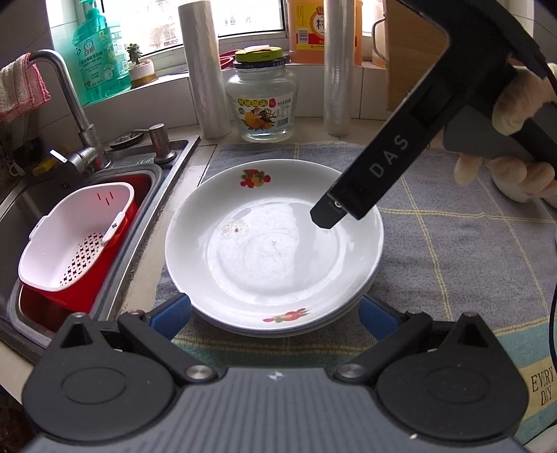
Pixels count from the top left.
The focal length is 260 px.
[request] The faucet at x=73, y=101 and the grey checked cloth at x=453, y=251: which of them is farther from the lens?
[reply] the faucet
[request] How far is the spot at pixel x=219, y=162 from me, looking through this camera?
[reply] around 36.8 centimeters
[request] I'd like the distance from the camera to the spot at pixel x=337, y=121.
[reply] around 39.6 centimeters
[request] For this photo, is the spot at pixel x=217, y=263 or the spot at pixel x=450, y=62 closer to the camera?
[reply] the spot at pixel x=450, y=62
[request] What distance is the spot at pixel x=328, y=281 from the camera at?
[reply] around 19.4 centimeters
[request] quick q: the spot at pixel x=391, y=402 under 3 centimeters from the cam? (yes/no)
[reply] no
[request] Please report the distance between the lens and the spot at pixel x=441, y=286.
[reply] around 20.7 centimeters
